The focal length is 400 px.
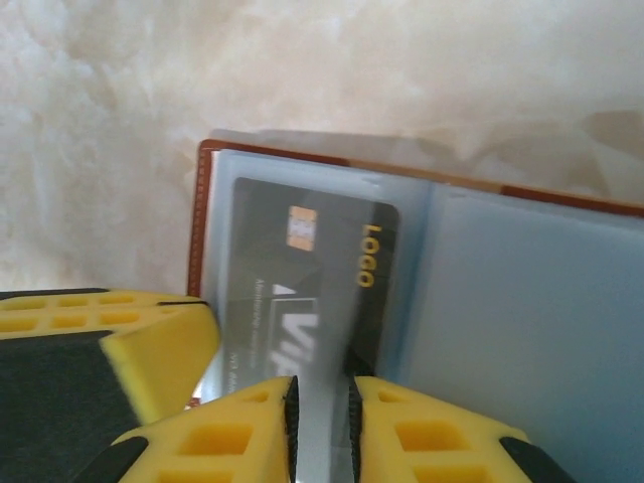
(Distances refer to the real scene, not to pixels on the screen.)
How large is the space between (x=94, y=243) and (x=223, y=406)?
15.3 cm

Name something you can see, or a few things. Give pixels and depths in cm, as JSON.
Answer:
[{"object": "grey card", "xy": [302, 271], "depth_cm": 10.7}]

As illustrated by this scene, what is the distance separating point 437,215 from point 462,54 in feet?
0.135

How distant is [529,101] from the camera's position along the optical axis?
0.087 m

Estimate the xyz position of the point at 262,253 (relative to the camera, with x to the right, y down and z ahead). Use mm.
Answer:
(-17, 2, 114)

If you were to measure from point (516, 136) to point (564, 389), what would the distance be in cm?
5.4

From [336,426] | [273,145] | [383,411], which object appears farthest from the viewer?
[273,145]

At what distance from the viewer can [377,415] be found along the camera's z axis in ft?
0.231

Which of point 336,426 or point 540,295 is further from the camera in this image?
point 336,426

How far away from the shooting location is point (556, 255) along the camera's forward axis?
0.072 m

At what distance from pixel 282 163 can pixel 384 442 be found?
0.238 feet

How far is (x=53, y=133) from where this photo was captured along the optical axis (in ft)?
0.667

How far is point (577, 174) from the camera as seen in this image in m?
0.084

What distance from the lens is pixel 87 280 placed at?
7.89 inches

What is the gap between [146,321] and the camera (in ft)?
0.354

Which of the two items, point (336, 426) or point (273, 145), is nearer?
point (336, 426)

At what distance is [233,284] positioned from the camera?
0.122 meters

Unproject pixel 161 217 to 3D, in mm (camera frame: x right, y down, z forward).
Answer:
(-66, -11, 162)
